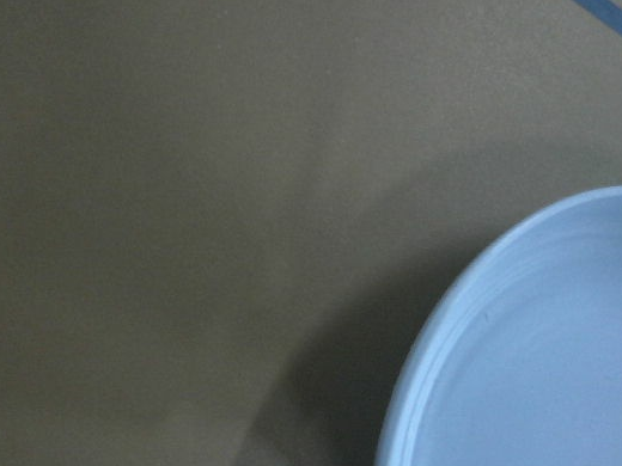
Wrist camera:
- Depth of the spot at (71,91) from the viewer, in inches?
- 6in
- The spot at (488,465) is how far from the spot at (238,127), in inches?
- 6in
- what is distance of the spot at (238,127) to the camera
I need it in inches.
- 7in
